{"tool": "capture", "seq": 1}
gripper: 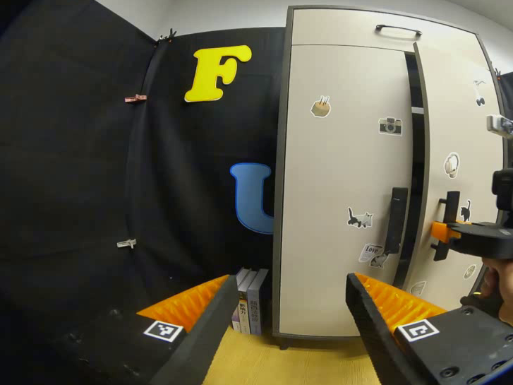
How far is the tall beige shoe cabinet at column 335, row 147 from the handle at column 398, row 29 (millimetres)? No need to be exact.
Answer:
390 millimeters
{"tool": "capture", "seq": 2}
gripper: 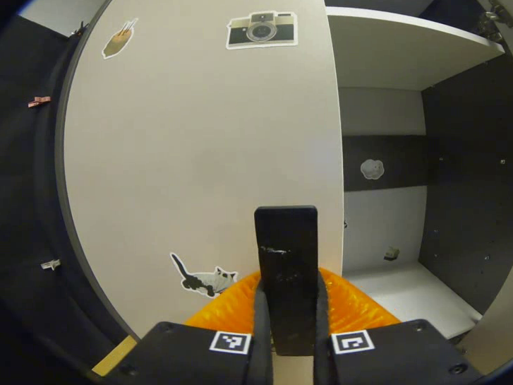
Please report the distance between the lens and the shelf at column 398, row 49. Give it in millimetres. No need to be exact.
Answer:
174 millimeters
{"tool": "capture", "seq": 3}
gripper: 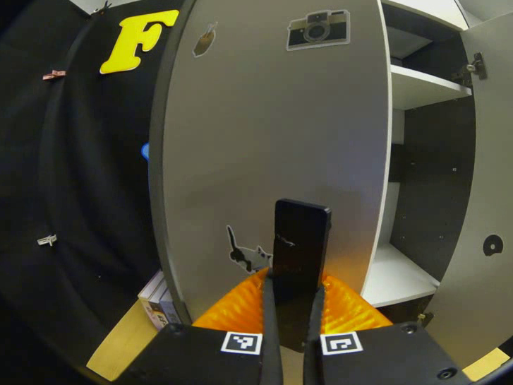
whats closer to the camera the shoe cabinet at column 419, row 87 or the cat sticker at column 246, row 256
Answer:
the cat sticker
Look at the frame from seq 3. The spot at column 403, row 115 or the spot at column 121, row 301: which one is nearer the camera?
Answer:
the spot at column 403, row 115
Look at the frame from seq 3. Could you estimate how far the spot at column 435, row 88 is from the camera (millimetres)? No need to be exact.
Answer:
249 millimeters
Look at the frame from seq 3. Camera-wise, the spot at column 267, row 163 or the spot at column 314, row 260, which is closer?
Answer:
the spot at column 314, row 260
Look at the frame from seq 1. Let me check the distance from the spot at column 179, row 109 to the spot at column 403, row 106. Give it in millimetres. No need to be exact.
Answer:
847 millimeters
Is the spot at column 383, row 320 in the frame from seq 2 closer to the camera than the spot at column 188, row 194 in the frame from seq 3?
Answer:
yes
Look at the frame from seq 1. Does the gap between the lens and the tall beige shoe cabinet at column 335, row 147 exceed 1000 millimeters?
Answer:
no
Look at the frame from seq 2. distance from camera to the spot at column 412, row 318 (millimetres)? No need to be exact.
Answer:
239 millimeters
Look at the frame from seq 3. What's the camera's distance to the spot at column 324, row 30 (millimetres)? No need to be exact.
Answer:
117 millimeters
